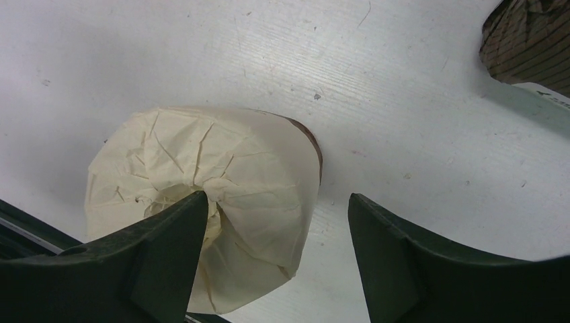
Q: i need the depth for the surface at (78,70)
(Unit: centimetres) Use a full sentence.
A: The z-distance from the camera to the surface at (78,70) is 26.7 cm.
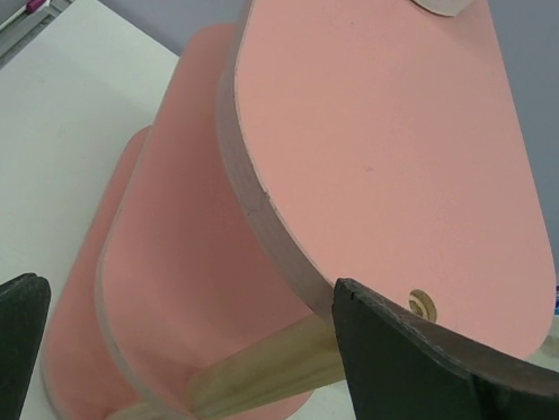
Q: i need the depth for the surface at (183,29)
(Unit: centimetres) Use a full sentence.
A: The z-distance from the camera to the surface at (183,29) is 70.8 cm.
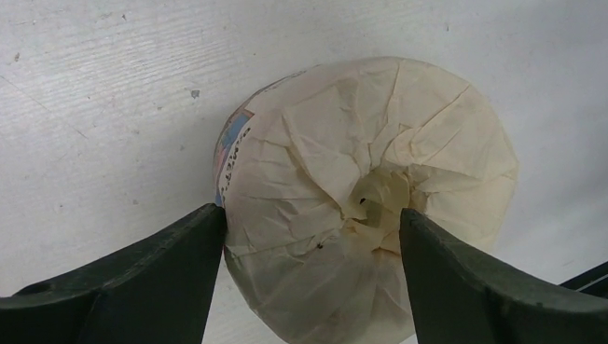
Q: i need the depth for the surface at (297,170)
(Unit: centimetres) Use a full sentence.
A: The z-distance from the camera to the surface at (297,170) is 13.1 cm.
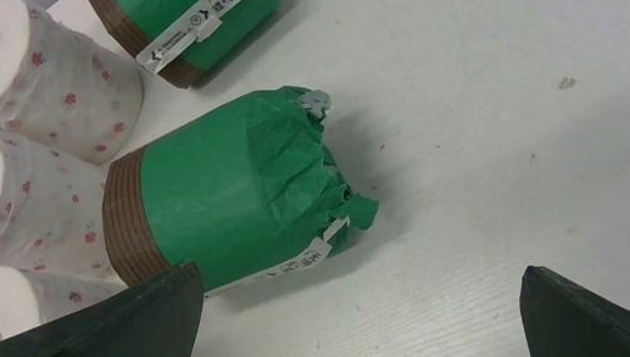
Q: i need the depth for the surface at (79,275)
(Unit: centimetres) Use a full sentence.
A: The z-distance from the camera to the surface at (79,275) is 47.0 cm.
